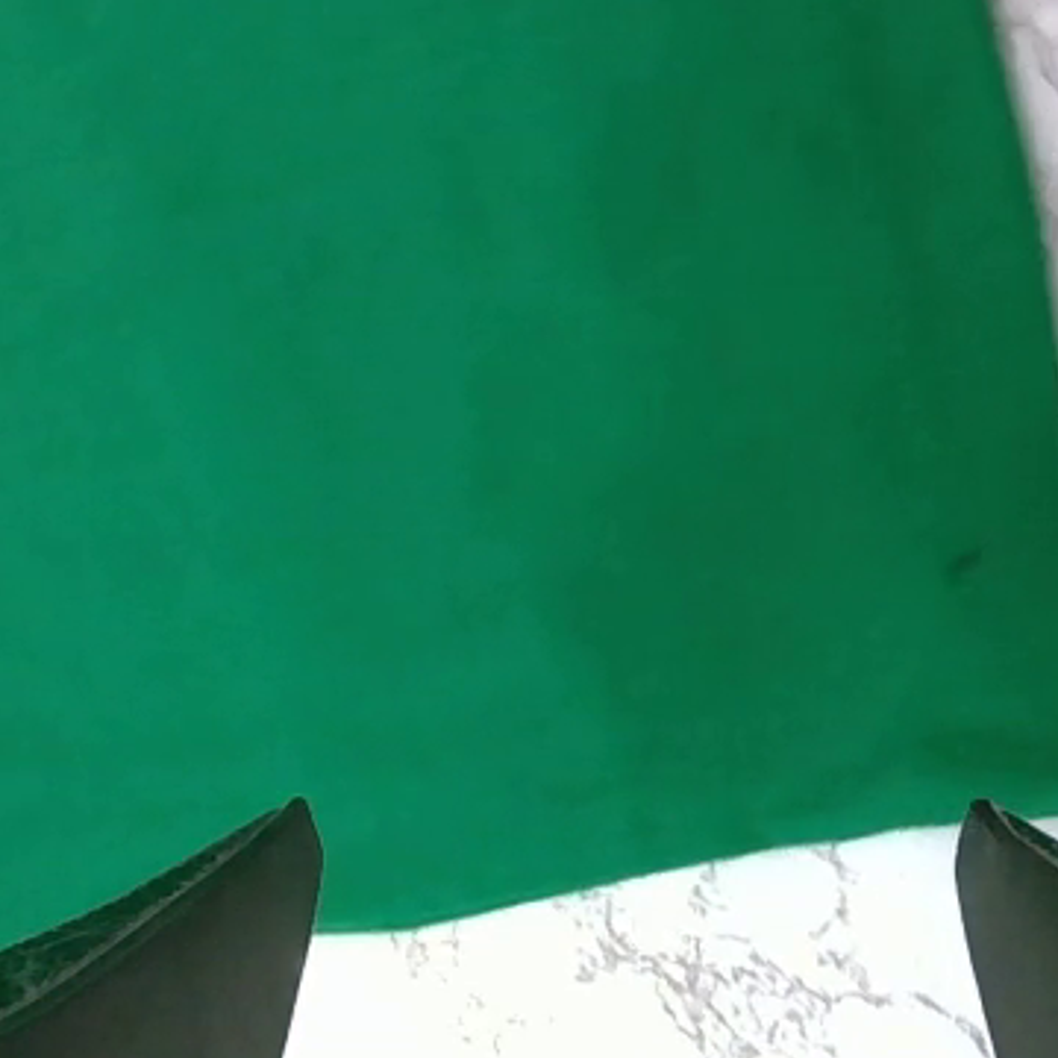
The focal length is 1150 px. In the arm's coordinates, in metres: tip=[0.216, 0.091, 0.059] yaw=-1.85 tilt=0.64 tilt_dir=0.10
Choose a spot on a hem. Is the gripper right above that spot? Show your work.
Hem: pixel (683, 865)
Spot straight below the gripper: (706, 726)
Offset right in the picture ≈ -0.005 m
Offset up in the picture ≈ -0.027 m
Picture right, in the arm's axes = (cos(yaw), sin(yaw)) = (cos(-1.85), sin(-1.85)) = (-0.276, -0.961)
Picture up, in the arm's axes = (-sin(yaw), cos(yaw)) = (0.961, -0.276)
Move = offset right · picture right + offset up · picture up = -0.005 · (-0.276, -0.961) + (-0.027) · (0.961, -0.276) = (-0.025, 0.012) m
New position = tip + move = (0.216, 0.091) + (-0.025, 0.012) = (0.191, 0.103) m
Length of the move = √((-0.025)² + 0.012²) = 0.028 m
Lined up (within 0.02 m)? 0.028 ≥ 0.02, so no
